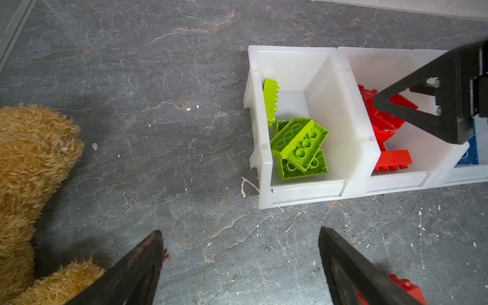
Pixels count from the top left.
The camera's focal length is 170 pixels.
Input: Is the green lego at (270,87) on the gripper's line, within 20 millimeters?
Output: No.
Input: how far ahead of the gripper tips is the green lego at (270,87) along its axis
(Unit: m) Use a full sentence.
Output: Looking down the gripper's axis, the fingertips are behind the green lego at (270,87) by 0.193 meters.
